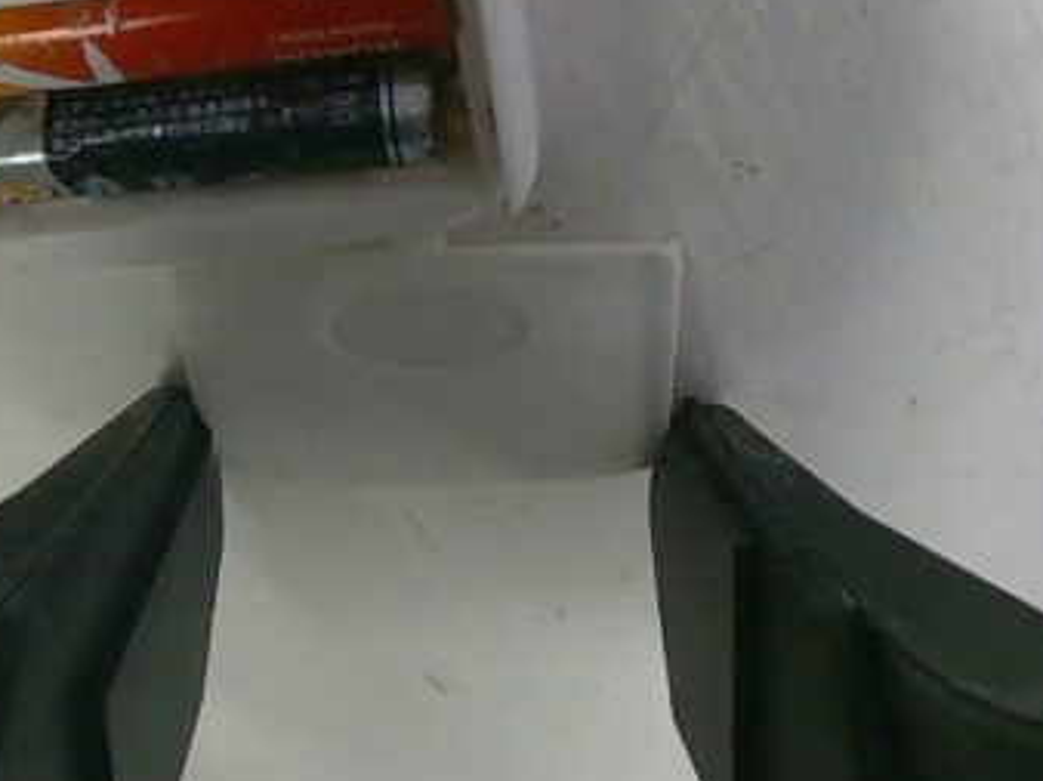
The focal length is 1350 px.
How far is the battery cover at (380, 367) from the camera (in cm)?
14.1
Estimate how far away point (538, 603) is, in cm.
17.1
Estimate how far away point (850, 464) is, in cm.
15.3
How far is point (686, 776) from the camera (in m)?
0.197
